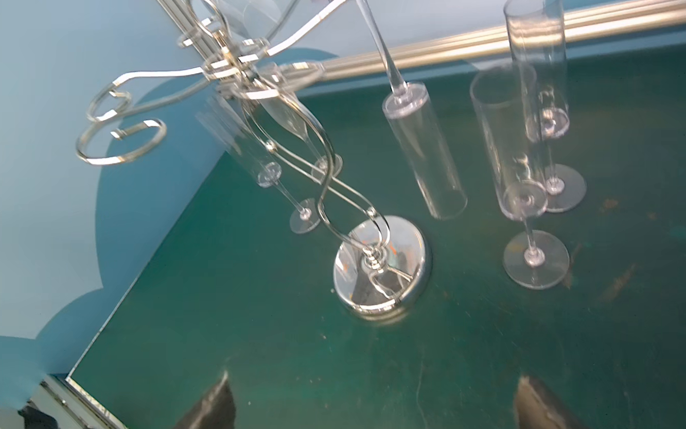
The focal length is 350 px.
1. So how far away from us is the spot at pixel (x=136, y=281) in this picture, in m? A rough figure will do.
Roughly 0.78 m.
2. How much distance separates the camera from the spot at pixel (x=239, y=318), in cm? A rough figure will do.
Roughly 58 cm.
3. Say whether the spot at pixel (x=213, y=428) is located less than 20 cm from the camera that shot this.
Yep.
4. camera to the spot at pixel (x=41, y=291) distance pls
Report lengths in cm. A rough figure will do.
Roughly 71 cm.
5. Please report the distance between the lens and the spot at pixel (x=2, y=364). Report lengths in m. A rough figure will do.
Roughly 0.68 m.
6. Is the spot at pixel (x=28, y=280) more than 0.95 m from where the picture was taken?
Nope.
